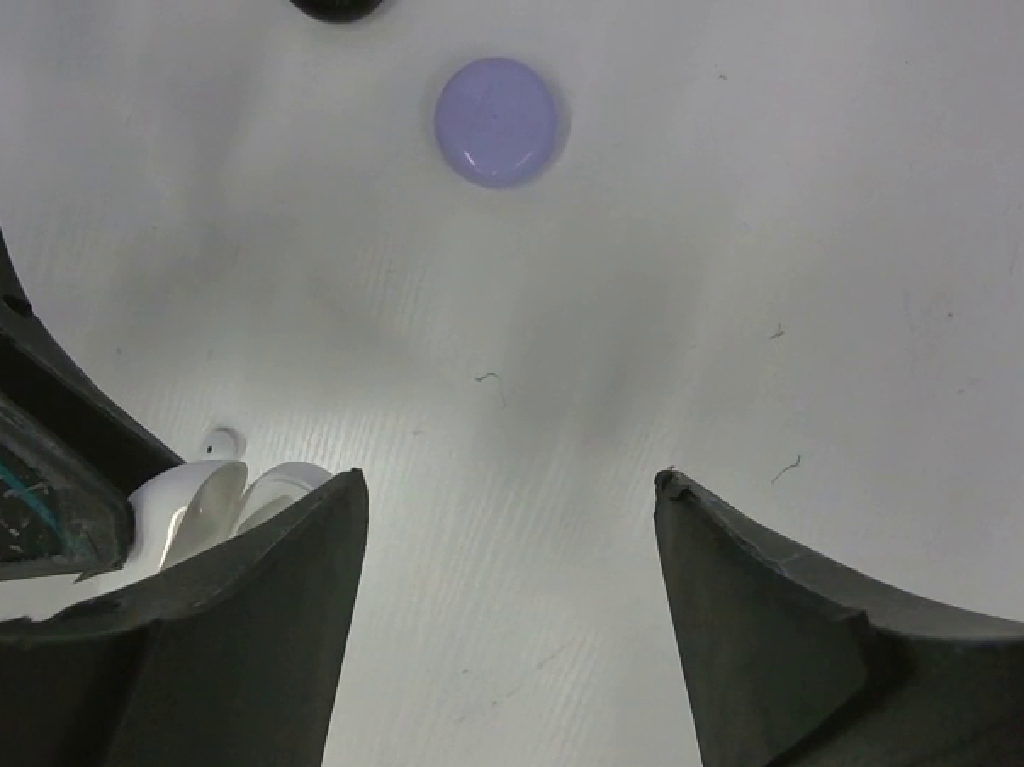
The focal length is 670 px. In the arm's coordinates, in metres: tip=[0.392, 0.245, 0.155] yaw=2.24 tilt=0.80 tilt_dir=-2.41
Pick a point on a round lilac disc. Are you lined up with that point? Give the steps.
Round lilac disc: pixel (498, 121)
Going straight down, the gripper lands at: (534, 420)
Offset right in the picture: about -0.013 m
Offset up in the picture: about 0.119 m
Picture right, in the arm's axes = (cos(yaw), sin(yaw)) = (cos(2.24), sin(2.24)) = (-0.620, 0.784)
Picture up, in the arm's axes = (-sin(yaw), cos(yaw)) = (-0.784, -0.620)
Move = offset right * picture right + offset up * picture up = -0.013 * (-0.620, 0.784) + 0.119 * (-0.784, -0.620) = (-0.085, -0.084) m
Target = tip + move = (0.392, 0.245) + (-0.085, -0.084) = (0.307, 0.161) m
Distance to move = sqrt((-0.085)^2 + (-0.084)^2) = 0.120 m
Lined up (within 0.02 m)? 0.120 >= 0.02, so no
